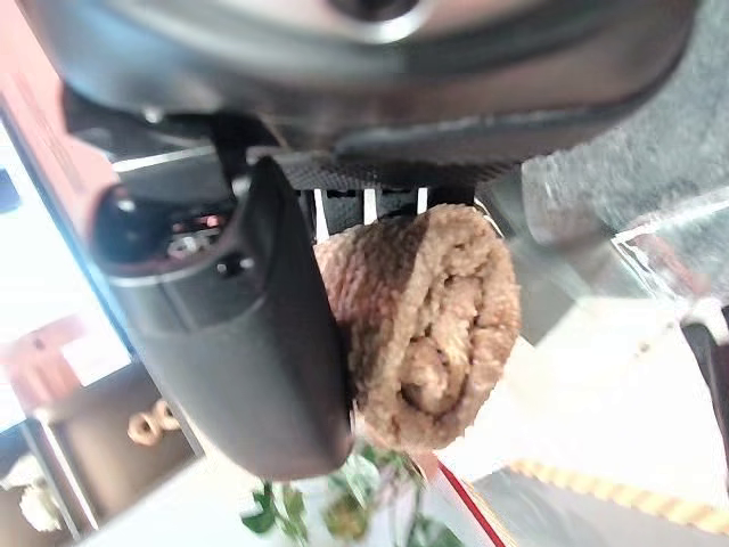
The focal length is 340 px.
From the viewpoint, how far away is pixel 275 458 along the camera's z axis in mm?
81

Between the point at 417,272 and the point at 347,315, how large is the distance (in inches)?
0.84

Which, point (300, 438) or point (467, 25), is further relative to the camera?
point (300, 438)

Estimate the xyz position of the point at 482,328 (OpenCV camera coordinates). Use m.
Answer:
(0.031, 0.012, 0.091)

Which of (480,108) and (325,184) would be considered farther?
(325,184)

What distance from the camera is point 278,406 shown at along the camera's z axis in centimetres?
7.1

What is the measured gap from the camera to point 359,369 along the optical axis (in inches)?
3.24

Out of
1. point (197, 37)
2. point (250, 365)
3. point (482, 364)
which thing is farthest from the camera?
point (482, 364)

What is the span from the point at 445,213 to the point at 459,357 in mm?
36

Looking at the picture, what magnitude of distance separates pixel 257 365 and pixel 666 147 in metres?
0.282

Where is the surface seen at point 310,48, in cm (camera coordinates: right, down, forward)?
(-0.7, -2.9, 4.3)

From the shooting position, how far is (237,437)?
75 mm

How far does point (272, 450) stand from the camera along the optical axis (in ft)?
0.259

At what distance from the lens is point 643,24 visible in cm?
4.4

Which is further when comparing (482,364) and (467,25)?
(482,364)

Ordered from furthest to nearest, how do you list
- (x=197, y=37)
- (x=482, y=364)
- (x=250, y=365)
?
(x=482, y=364) > (x=250, y=365) > (x=197, y=37)

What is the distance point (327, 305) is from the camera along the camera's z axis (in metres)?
0.075

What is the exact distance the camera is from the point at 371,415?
0.269ft

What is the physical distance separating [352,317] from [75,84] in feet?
0.214

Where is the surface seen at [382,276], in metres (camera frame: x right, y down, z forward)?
(0.005, -0.002, 0.085)

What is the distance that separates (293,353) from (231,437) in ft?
0.089

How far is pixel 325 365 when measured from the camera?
75 mm

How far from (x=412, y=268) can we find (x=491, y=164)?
27mm
